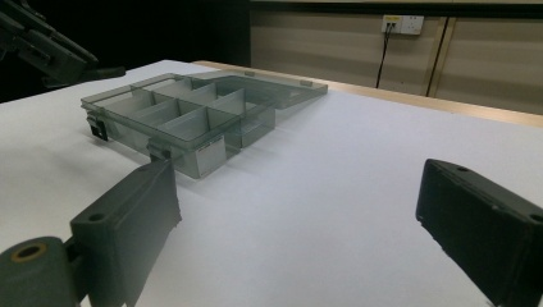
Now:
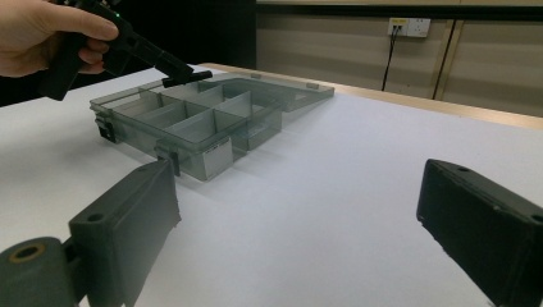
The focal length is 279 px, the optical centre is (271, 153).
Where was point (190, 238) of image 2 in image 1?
[183, 237]
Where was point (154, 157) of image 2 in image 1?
[147, 156]
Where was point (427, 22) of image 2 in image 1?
[420, 19]
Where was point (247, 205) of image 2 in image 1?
[241, 203]
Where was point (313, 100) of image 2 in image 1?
[306, 97]
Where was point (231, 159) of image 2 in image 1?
[224, 156]
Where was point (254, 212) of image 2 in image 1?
[248, 210]
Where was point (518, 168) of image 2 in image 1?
[509, 163]
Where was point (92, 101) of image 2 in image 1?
[83, 100]
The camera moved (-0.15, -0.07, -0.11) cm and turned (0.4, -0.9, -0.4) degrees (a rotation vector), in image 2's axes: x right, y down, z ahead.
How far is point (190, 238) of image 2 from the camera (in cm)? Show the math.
Same point in image 1: (183, 237)
Lens distortion: small
Without the rotation = (183, 237) rotated by (-0.4, 0.9, 0.4) degrees = (187, 238)
Parallax in x = 187 - 190 = -3 px, too small to triangulate
Depth ≈ 19.8 cm
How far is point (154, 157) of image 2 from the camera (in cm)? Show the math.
Same point in image 1: (147, 156)
Lens distortion: small
Without the rotation = (147, 156) rotated by (-0.4, 0.9, 0.4) degrees = (152, 157)
Parallax in x = 152 - 154 = -2 px, too small to triangulate
Depth ≈ 29.1 cm
